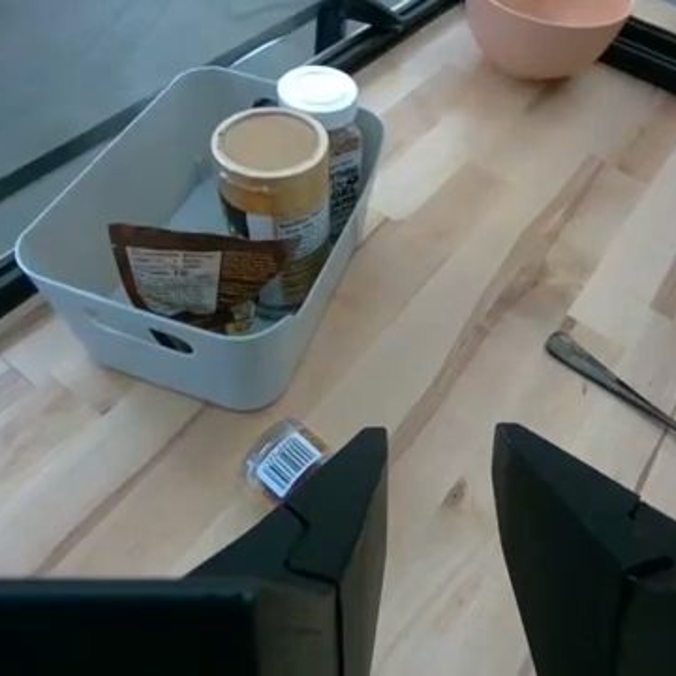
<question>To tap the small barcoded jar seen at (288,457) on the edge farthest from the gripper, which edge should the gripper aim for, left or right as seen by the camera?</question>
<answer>Left.</answer>
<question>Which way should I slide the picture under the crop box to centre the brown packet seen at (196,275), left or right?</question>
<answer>Right.</answer>
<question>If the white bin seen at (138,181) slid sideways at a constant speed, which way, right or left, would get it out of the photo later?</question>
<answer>Right.</answer>
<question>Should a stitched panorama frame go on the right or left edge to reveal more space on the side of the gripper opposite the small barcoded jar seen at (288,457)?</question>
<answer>Right.</answer>
